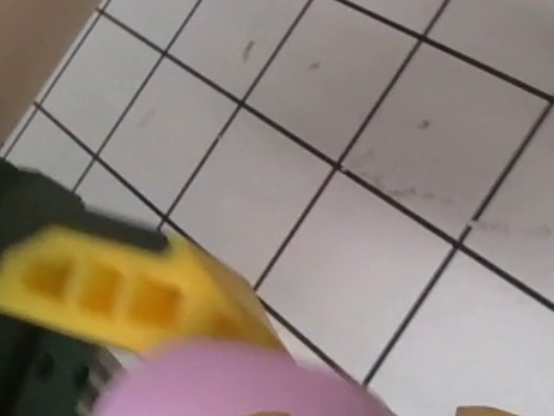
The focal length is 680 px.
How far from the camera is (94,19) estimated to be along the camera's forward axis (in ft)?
2.027

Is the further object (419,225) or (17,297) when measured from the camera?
(419,225)

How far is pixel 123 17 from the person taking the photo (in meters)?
0.597

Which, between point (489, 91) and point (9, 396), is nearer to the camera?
point (9, 396)

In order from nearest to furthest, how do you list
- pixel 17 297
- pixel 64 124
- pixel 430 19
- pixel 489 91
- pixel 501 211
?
pixel 17 297 < pixel 501 211 < pixel 489 91 < pixel 430 19 < pixel 64 124

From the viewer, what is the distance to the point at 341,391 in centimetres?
11.8

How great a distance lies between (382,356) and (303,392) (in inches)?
11.05

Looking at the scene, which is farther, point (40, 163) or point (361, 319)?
point (40, 163)

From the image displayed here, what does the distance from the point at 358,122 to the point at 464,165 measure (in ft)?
0.266

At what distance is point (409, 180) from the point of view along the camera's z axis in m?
0.408

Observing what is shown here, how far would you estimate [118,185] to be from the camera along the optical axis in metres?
0.541

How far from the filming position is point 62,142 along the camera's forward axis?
59.1cm

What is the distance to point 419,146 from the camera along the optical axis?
41.1 centimetres

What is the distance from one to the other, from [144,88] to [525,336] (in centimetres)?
35.7

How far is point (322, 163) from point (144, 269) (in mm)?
309

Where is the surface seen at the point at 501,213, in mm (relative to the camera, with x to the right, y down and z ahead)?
(128, 3, 371)

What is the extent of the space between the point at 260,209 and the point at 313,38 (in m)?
0.128

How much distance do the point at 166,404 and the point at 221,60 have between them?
424 millimetres

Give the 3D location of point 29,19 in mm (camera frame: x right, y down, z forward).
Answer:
(-229, -176, 658)

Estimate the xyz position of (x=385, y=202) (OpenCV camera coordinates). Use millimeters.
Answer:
(68, -3, 413)

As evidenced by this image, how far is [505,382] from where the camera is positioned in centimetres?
34.6

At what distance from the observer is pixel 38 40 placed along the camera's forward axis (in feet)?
2.204

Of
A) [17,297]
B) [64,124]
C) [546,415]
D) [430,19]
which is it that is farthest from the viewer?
[64,124]
